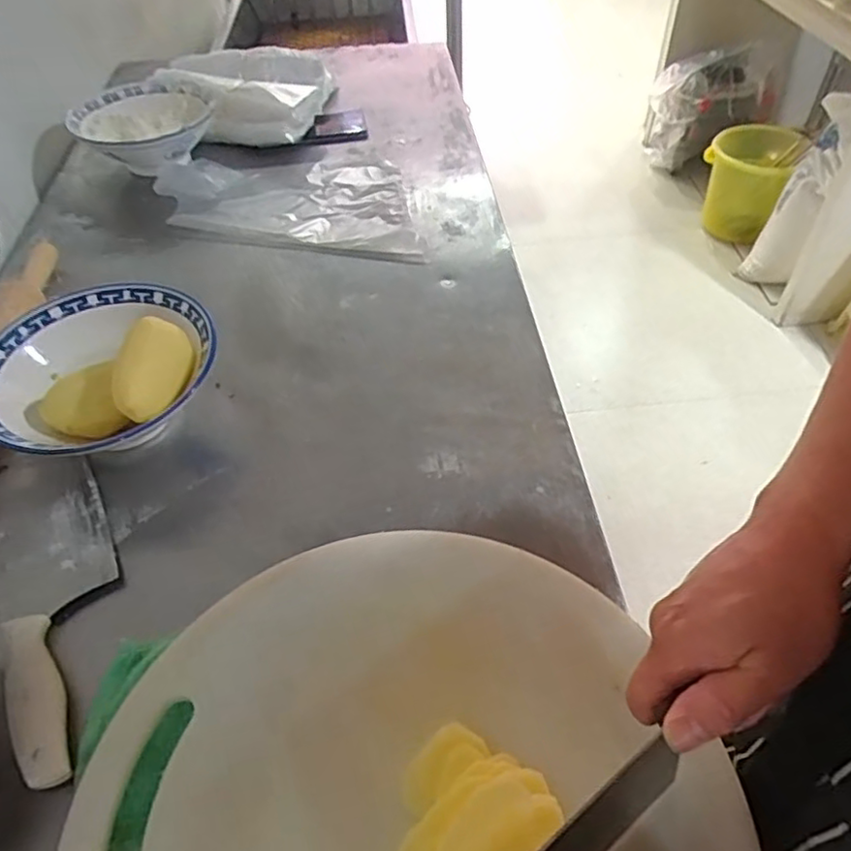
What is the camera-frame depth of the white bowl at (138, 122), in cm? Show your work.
Opposite edges: (92, 98), (189, 157)
Real size across the view ≈ 15.2 cm
Apparent size = √((189 - 92)² + (157 - 98)²) = 114 px
Focal length ≈ 640 px
Distance = focal length × real size / apparent size = 640 × 15.2 / 114 = 85.3 cm
